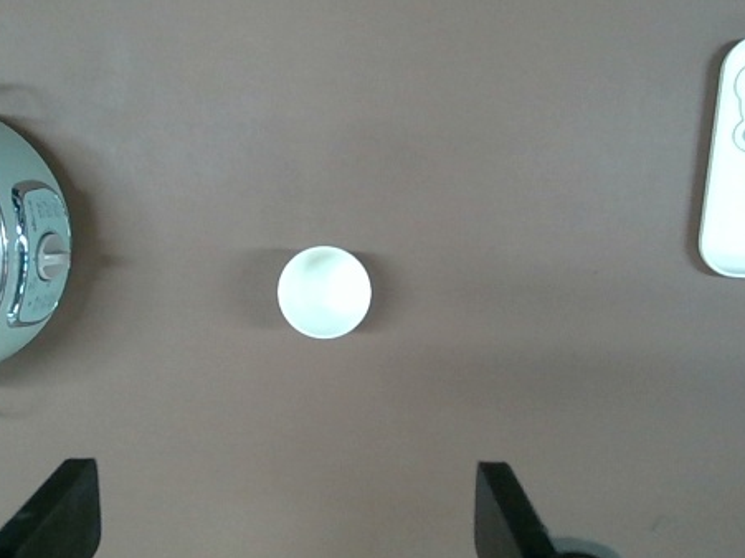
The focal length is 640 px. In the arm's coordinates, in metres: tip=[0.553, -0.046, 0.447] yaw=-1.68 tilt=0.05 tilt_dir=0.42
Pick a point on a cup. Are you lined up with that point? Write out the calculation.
Cup: at (324, 284)
Where the gripper would land: (327, 306)
Gap right in the picture ≈ -0.002 m
Gap up in the picture ≈ 0.018 m
Picture right, in the arm's axes = (cos(yaw), sin(yaw)) = (cos(-1.68), sin(-1.68)) = (-0.109, -0.994)
Picture up, in the arm's axes = (-sin(yaw), cos(yaw)) = (0.994, -0.109)
Move = gap right × picture right + gap up × picture up = -0.002 × (-0.109, -0.994) + 0.018 × (0.994, -0.109) = (0.018, 0.000) m
New position = tip + move = (0.553, -0.046) + (0.018, 0.000) = (0.571, -0.046) m
Length of the move = √(0.018² + 0.000²) = 0.018 m
Lined up (within 0.02 m)? 0.018 < 0.02, so yes
